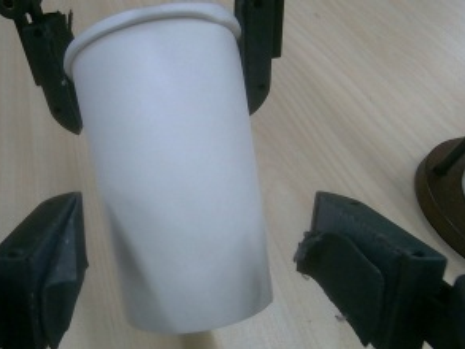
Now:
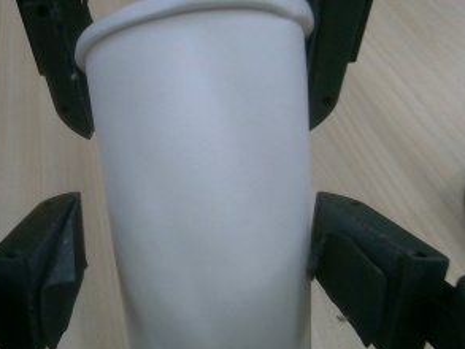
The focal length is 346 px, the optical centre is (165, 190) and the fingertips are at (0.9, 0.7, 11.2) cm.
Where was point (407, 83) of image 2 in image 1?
[360, 86]
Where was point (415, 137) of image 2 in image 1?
[369, 132]
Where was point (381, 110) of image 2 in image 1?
[338, 110]
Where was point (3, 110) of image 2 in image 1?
out of view
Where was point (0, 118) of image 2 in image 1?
out of view
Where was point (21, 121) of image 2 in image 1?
[15, 139]
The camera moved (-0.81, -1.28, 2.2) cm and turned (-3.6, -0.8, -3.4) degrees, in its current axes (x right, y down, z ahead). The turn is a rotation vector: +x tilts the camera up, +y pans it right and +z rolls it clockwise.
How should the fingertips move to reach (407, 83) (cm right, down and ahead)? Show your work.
In image 1: (360, 86)
Lens distortion: small
Without the rotation = (360, 86) rotated by (3.6, 0.8, 3.4) degrees = (377, 73)
Parallax in x = 377 − 407 = -30 px
Pixels from centre = 377 − 165 = 212 px
Depth = (focal length × move right − pixels from centre × move ahead) / parallax = (346 × (-0.81) − 212 × 2.2) / (-30) = (-280.26 − 466.4) / (-30) = -746.66 / (-30) = 24.9 cm
Right of the camera = (x − centre x) × depth / focal length = (407 − 165) × 24.9 / 346 = 17.4 cm
Down from the camera = (y − centre y) × depth / focal length = (83 − 190) × 24.9 / 346 = -7.7 cm
Offset = (right, down, depth) − fingertips = (17.4, -7.7, 24.9) − (0.9, 0.7, 11.2) = (16.5, -8.4, 13.7) cm
Would closing now pinch that exact spot? no
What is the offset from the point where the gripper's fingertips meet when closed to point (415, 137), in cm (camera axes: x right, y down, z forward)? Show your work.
In image 1: (369, 132)
Lens distortion: small
Without the rotation = (369, 132) rotated by (3.6, 0.8, 3.4) degrees = (382, 121)
Parallax in x = 382 − 415 = -33 px
Pixels from centre = 382 − 165 = 217 px
Depth = (focal length × move right − pixels from centre × move ahead) / parallax = (346 × (-0.81) − 217 × 2.2) / (-33) = (-280.26 − 477.4) / (-33) = -757.66 / (-33) = 23.0 cm
Right of the camera ≈ 16.8 cm
Down from the camera ≈ -3.6 cm
Offset = (right, down, depth) − fingertips = (16.8, -3.6, 23.0) − (0.9, 0.7, 11.2) = (15.9, -4.3, 11.8) cm
Would closing now pinch that exact spot? no
